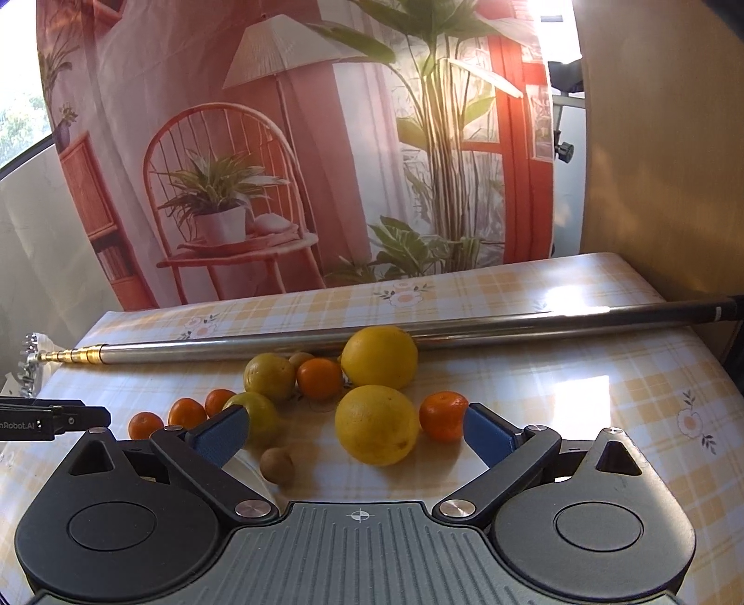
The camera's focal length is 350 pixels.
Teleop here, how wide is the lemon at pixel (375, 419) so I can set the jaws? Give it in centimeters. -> Around 5.7 centimetres, I'd say.
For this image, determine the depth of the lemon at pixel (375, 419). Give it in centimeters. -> About 21.4 centimetres from the camera.
